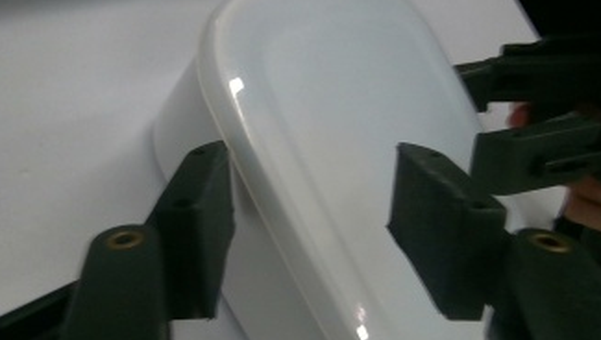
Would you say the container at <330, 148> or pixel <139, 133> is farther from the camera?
Pixel <139, 133>.
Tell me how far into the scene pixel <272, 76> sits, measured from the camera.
10.4 cm.
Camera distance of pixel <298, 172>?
10.0 cm.
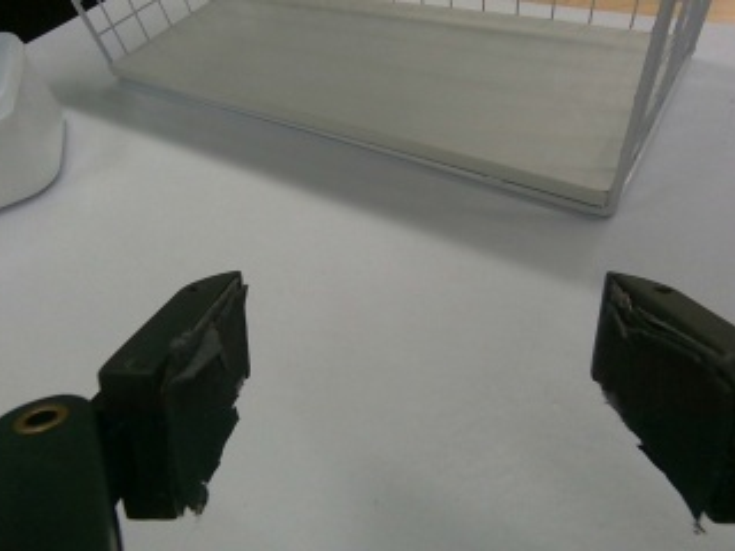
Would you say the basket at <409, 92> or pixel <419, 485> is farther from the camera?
The basket at <409, 92>.
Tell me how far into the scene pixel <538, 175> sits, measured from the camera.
24.1 cm.
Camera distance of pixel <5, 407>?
22.5 cm.
